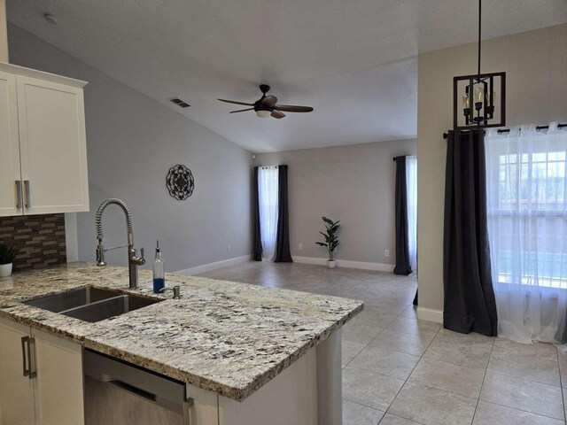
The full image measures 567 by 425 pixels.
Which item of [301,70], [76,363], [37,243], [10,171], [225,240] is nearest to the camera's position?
[76,363]

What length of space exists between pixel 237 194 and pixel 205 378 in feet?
22.0

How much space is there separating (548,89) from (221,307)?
349 centimetres

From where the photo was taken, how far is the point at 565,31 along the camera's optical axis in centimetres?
308

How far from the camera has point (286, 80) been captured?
14.8 ft

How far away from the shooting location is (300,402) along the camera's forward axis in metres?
1.43

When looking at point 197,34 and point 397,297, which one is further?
point 397,297

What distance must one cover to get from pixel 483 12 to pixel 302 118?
3.12 meters

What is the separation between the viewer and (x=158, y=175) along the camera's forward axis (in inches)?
226

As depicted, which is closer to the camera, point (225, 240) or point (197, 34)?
point (197, 34)

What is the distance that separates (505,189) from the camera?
11.2ft

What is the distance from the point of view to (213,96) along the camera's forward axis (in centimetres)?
521

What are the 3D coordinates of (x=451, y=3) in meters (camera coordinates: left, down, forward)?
(-1.37, -1.72, 2.88)

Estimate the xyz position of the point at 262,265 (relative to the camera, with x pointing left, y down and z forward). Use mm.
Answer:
(439, 1113, 7426)

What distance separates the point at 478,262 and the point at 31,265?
3.95 m

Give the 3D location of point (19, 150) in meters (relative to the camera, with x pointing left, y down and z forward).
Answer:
(1.72, -0.40, 2.28)

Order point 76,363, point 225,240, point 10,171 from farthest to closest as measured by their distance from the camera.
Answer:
point 225,240
point 10,171
point 76,363

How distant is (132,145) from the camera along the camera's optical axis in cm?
534

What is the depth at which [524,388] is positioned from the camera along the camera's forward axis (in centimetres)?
250

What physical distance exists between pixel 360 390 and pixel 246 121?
482 centimetres

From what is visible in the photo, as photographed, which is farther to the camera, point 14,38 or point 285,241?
point 285,241

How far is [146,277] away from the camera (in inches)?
90.4

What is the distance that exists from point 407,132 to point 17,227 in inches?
217
